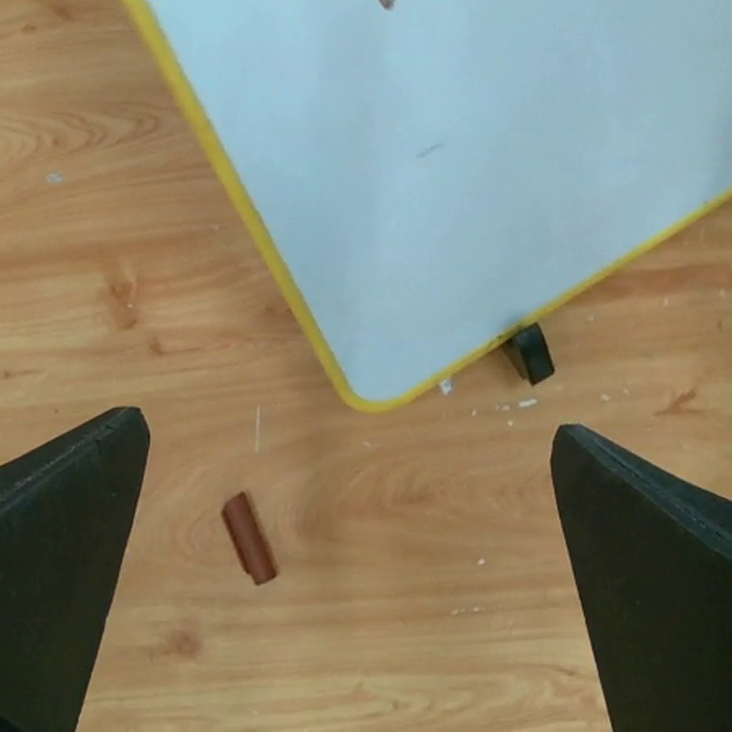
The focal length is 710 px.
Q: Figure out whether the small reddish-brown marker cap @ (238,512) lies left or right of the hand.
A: Left
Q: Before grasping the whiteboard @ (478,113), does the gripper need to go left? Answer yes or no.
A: No
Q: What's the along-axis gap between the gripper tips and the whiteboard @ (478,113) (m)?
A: 0.145m
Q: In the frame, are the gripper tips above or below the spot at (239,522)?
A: Above
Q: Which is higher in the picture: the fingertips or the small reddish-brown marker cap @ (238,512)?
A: The fingertips
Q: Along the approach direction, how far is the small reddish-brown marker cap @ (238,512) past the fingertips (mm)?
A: 69mm
